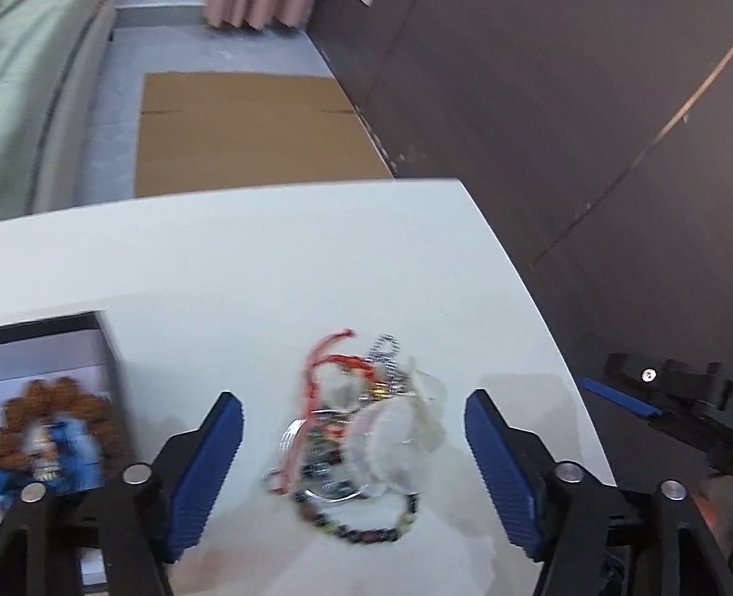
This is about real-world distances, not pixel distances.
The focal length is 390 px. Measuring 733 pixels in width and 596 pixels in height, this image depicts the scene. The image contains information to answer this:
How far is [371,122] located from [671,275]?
949 mm

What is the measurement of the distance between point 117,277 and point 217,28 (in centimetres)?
158.6

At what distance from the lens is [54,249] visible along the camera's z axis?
19.4 centimetres

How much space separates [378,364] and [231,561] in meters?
0.149

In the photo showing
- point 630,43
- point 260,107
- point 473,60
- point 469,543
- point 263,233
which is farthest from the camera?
point 260,107

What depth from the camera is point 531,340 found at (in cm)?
30.3

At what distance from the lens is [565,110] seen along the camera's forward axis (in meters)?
0.582

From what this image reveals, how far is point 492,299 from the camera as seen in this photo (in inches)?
12.24

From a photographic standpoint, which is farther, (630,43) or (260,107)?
(260,107)

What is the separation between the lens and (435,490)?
8.48 inches

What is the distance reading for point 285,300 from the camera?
0.244 metres

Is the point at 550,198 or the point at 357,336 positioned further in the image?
the point at 550,198

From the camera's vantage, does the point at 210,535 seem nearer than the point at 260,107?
Yes

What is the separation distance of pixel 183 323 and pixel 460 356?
0.613 ft

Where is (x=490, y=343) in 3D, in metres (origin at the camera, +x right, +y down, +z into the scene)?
(0.095, 0.035, 0.287)

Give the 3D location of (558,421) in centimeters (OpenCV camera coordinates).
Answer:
(15.3, 9.8, 27.2)

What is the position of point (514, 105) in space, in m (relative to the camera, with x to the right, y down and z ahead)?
(0.304, -0.389, 0.678)

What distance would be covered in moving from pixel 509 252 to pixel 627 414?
40.2cm

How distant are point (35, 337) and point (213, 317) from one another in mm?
109

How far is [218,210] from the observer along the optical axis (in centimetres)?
25.9

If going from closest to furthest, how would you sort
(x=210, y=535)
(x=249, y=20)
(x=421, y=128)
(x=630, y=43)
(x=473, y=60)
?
(x=210, y=535)
(x=630, y=43)
(x=473, y=60)
(x=421, y=128)
(x=249, y=20)

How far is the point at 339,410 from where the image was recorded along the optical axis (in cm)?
20.8

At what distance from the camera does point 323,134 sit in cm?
106.9
